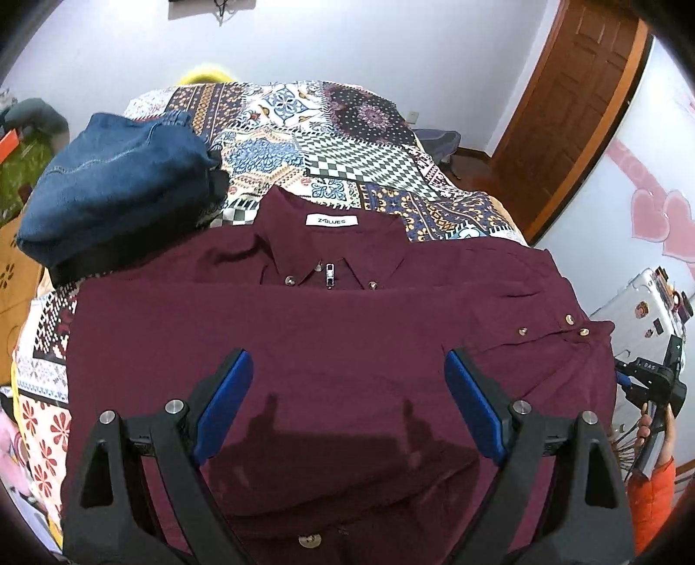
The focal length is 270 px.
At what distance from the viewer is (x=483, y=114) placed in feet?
5.10

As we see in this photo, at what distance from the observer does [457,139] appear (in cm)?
137.8

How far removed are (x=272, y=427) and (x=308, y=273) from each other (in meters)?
0.15

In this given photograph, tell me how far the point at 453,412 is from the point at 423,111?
1814 mm

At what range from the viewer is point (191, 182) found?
0.696ft

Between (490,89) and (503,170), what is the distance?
66.2 cm

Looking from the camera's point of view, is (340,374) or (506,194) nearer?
(340,374)

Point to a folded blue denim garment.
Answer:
(117, 183)

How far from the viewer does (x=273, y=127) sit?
0.45m

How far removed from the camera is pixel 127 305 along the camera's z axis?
19.1 cm

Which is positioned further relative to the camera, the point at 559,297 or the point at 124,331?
the point at 559,297

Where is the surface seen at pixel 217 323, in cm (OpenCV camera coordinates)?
(-11.4, 3.7, 20.9)

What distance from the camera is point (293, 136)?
45.9 cm

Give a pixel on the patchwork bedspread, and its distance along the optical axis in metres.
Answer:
(348, 144), 0.507 metres

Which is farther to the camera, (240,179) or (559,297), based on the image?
(240,179)

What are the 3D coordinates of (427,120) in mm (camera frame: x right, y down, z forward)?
(535, -1093, 1529)

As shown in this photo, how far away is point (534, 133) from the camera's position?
4.434 feet

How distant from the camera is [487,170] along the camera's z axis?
71.49 inches

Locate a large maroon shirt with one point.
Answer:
(348, 330)

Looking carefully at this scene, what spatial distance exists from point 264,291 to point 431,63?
1704mm
